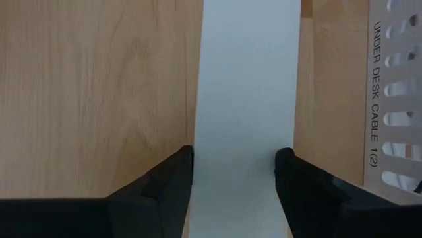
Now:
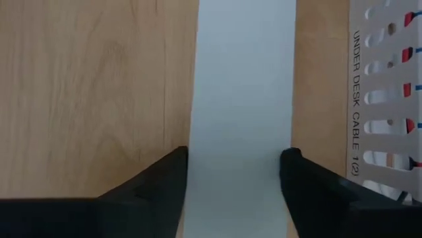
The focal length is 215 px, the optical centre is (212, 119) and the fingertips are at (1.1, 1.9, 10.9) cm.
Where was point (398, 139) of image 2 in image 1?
[417, 131]
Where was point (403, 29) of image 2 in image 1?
out of view
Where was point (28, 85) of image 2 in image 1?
[58, 84]
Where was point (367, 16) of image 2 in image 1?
[389, 6]
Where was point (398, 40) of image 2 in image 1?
[420, 32]
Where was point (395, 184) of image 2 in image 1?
[414, 174]
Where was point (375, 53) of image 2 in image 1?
[396, 45]
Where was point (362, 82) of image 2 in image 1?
[382, 74]
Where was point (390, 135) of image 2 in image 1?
[410, 126]
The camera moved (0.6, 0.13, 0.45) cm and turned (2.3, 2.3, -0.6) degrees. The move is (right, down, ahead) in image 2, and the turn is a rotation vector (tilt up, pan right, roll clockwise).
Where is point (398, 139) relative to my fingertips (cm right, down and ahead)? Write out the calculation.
Match in image 1: (417, 131)
Lens distortion: small
With the camera's turn undone = (417, 131) rotated by (-2.3, -2.3, 0.6) degrees = (402, 141)
Disparity in x = 402 - 398 = 4 px, too small to triangulate
Depth ≈ 9.0 cm
Right of the camera = (x - centre x) * depth / focal length = (398 - 212) * 9.0 / 215 = 7.8 cm
Down from the camera = (y - centre y) * depth / focal length = (139 - 119) * 9.0 / 215 = 0.8 cm
From the fingertips = (right, down, depth) - fingertips = (7.8, 0.8, 9.0) - (1.1, 1.9, 10.9) = (6.7, -1.1, -1.9) cm
Between the fingers? no
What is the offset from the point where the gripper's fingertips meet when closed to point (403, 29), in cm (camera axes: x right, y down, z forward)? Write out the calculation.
Match in image 1: out of view, so can't triangulate
Depth ≈ 9.2 cm
Right of the camera = (x - centre x) * depth / focal length = (403 - 212) * 9.2 / 215 = 8.2 cm
Down from the camera = (y - centre y) * depth / focal length = (29 - 119) * 9.2 / 215 = -3.9 cm
From the fingertips = (right, down, depth) - fingertips = (8.2, -3.9, 9.2) - (1.1, 1.9, 10.9) = (7.1, -5.8, -1.7) cm
Between the fingers? no
